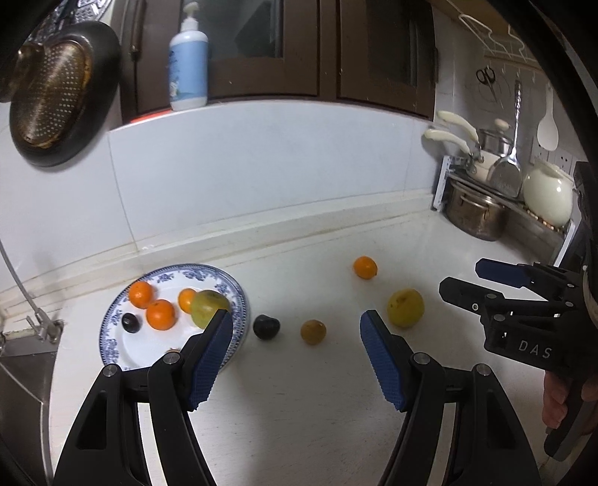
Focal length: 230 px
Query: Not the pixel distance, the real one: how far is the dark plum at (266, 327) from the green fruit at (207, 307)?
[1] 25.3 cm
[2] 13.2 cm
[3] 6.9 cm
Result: 3
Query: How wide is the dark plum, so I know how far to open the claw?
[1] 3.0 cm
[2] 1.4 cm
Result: 1
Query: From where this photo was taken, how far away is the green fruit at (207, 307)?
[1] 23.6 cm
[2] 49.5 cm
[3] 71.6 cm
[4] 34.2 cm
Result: 1
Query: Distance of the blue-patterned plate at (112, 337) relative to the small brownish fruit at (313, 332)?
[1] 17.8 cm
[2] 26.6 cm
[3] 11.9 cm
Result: 2
